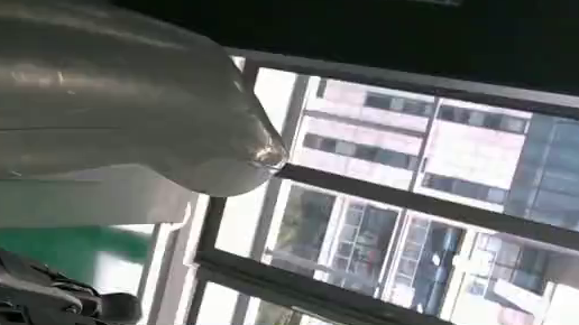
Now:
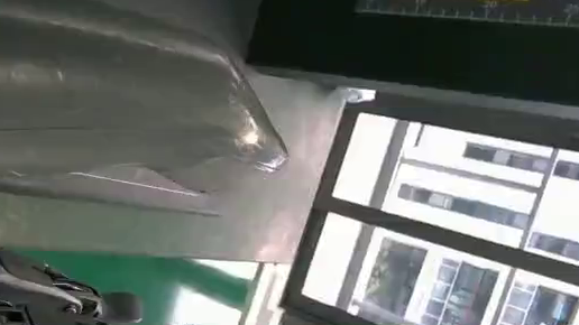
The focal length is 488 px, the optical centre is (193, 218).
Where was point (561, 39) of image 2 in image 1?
[375, 8]
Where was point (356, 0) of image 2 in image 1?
out of view
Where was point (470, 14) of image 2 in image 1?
out of view
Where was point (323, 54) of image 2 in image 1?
[177, 23]
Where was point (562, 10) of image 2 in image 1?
out of view
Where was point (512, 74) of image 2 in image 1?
[338, 40]
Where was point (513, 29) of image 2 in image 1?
out of view
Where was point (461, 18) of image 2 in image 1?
out of view
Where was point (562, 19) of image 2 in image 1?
out of view
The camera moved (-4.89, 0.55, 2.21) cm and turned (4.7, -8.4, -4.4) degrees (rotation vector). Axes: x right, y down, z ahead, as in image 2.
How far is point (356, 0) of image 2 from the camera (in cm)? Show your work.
In image 1: out of view, so can't triangulate
Depth ≈ 39.3 cm
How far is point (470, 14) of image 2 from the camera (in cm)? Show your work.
In image 1: out of view, so can't triangulate
Depth ≈ 34.6 cm
